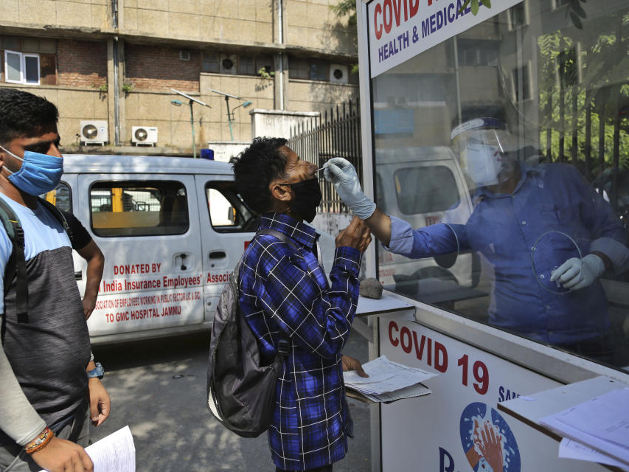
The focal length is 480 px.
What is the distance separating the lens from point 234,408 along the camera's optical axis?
60.1 inches

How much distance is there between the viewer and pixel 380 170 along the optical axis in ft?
8.68

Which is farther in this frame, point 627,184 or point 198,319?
point 198,319

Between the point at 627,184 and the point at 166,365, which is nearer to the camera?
the point at 627,184

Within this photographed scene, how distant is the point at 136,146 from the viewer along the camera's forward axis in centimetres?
1529

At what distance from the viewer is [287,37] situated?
1703 cm

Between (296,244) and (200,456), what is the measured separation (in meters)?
2.45

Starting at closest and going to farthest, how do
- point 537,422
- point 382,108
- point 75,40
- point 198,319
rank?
point 537,422
point 382,108
point 198,319
point 75,40

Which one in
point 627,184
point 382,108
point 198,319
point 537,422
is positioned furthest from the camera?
point 198,319

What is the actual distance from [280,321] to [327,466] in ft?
1.76

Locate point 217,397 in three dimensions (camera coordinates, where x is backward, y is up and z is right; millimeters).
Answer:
(-1569, -526, -318)

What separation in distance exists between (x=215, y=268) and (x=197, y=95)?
12.5 metres

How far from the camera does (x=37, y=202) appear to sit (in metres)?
1.56

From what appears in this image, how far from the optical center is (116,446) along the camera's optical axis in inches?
54.3

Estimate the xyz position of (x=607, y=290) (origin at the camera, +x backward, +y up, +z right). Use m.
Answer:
(-1.66, -0.19, 1.00)

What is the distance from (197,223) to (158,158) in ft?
2.56

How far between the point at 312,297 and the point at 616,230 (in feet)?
3.47

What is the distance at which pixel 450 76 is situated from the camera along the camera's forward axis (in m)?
2.27

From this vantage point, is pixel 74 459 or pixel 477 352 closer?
pixel 74 459

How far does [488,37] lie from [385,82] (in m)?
0.68

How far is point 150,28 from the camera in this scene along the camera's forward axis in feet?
51.5

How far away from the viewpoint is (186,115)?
1592 cm

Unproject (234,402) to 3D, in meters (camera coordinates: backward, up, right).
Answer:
(-1.52, -0.52, -0.25)
